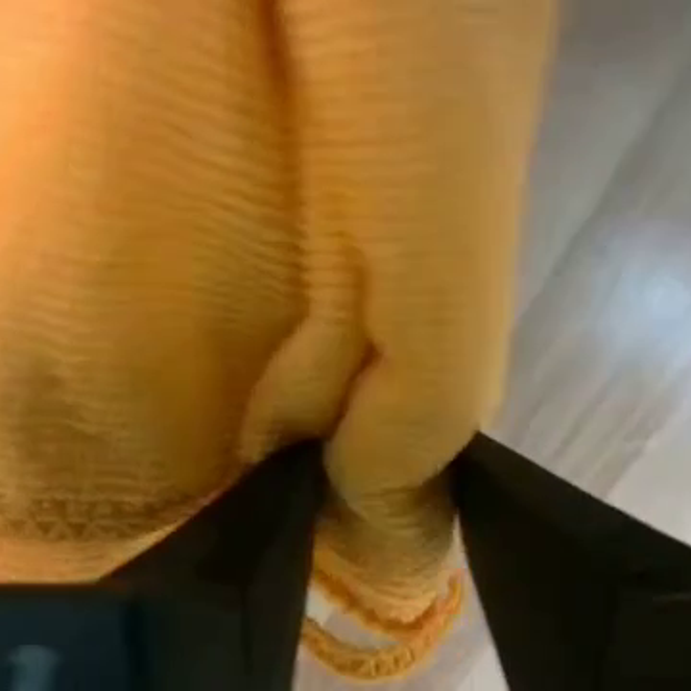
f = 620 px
Horizontal alignment with the cloth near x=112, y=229 requires moving which way, left or right?
Left
Report the depth value at the cloth. Roughly is fine.
Roughly 8 cm
